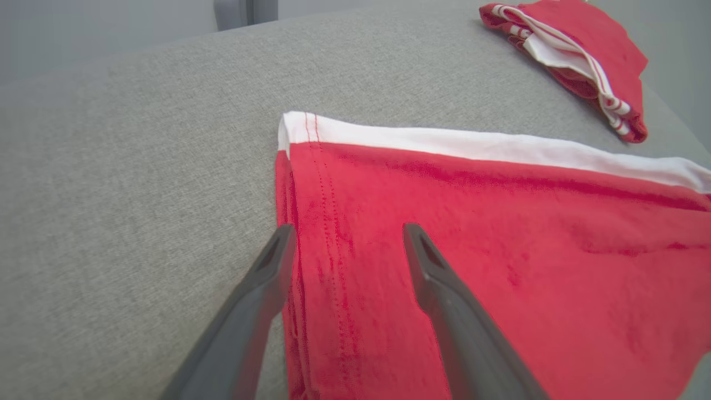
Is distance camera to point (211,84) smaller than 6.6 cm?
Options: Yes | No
No
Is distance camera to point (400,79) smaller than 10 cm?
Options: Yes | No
No
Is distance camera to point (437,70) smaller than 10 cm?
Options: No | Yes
No
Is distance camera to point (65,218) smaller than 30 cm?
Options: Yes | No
Yes
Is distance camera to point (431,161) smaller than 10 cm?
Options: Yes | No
No
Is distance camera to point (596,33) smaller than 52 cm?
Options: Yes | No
Yes
